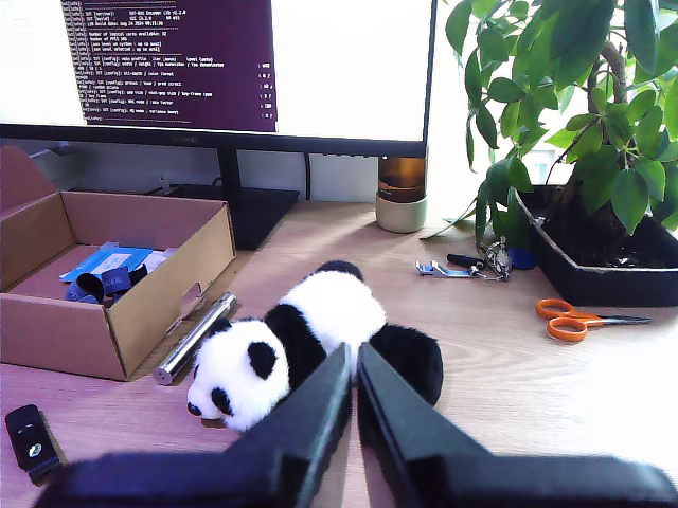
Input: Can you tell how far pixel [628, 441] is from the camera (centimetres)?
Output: 32.2 cm from the camera.
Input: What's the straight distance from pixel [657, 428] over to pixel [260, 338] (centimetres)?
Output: Around 28.0 cm, point to point.
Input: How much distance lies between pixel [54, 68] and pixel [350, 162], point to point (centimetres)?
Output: Approximately 37.3 cm.
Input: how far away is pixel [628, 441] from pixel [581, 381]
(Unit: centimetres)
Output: Just about 5.9 cm.
